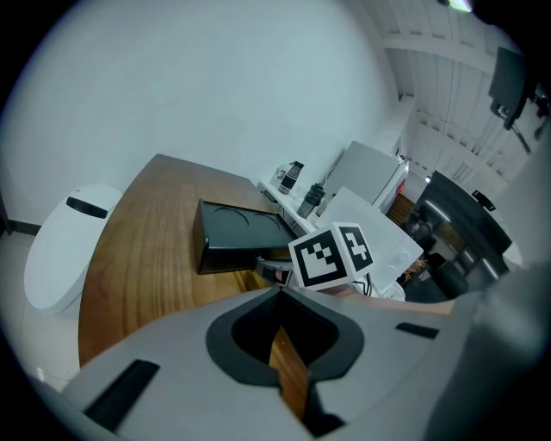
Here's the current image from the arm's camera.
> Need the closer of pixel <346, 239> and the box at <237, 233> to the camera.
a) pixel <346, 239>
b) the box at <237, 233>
a)
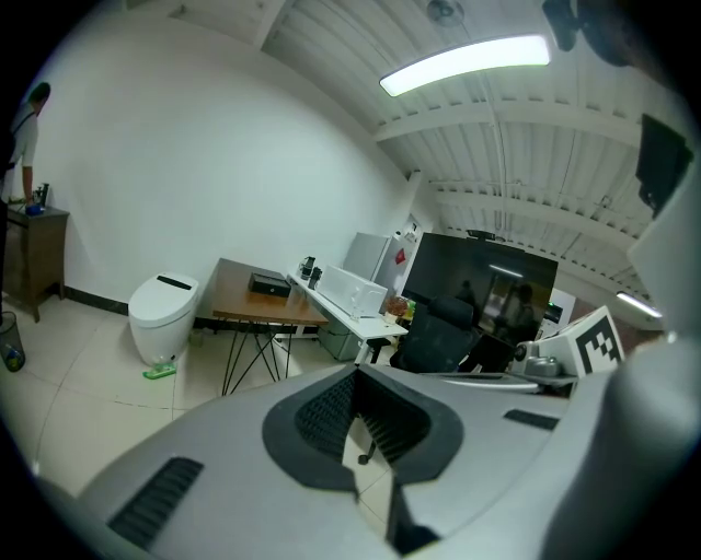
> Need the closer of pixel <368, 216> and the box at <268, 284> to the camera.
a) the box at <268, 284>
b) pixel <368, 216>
a)
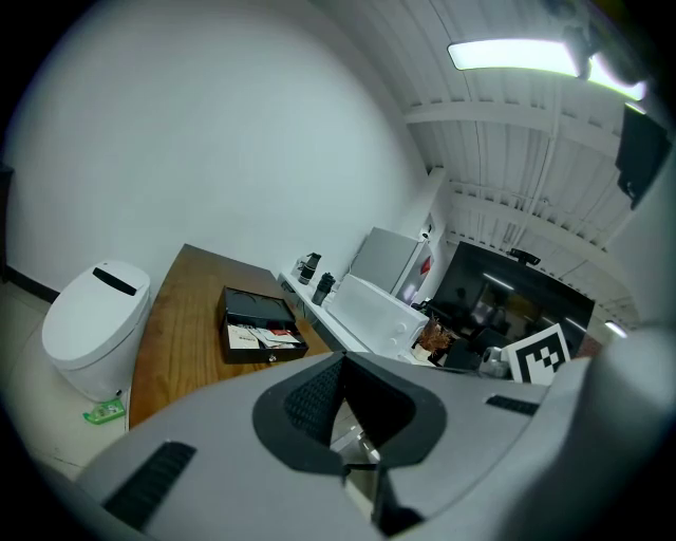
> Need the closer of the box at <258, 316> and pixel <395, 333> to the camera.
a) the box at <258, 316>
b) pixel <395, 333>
a)
